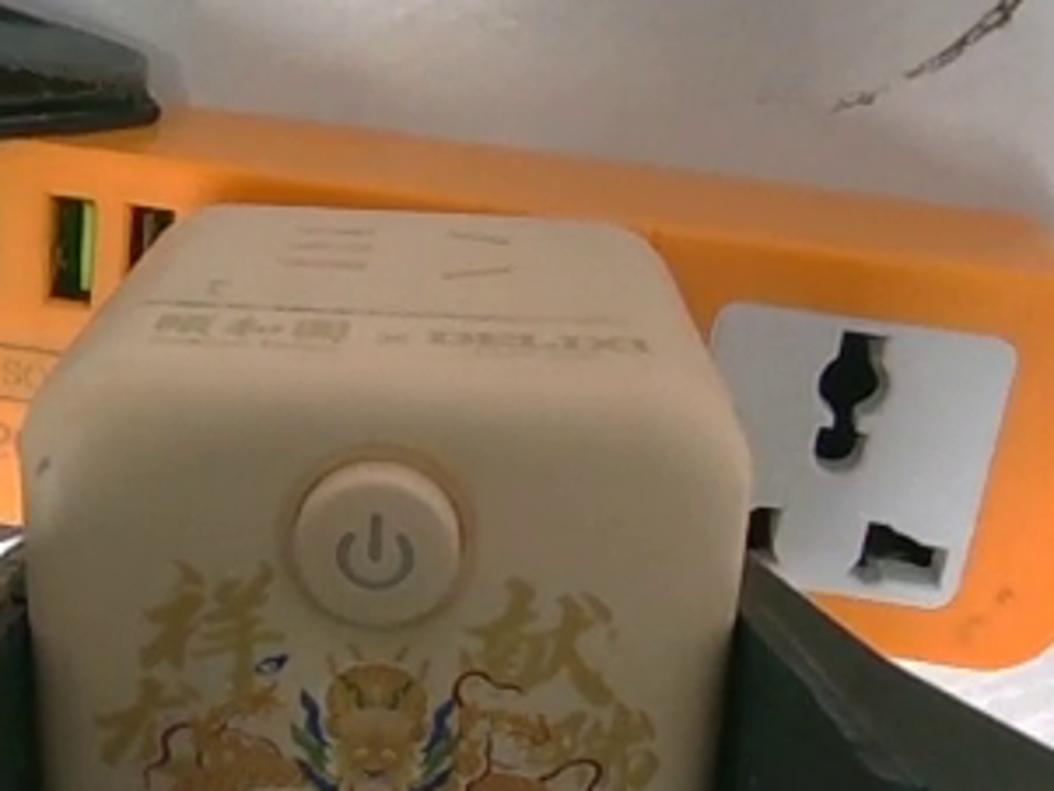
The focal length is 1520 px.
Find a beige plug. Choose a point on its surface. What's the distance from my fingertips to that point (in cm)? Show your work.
Where the fingertips would meet: pixel (384, 569), depth ~ 14.9 cm
Beige plug: pixel (390, 446), depth ~ 10.8 cm
Ahead = object depth - fingertip depth = 10.8 - 14.9 = -4.1 cm
Right of the fingertips ~ 0.1 cm
Down from the fingertips ~ -1.4 cm
Straight-line distance = sqrt(ahead**2 + right**2 + down**2) = sqrt((-4.1)**2 + 0.1**2 + (-1.4)**2) = 4.3 cm
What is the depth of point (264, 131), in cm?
19.0
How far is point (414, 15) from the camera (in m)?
0.19
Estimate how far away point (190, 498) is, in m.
0.11
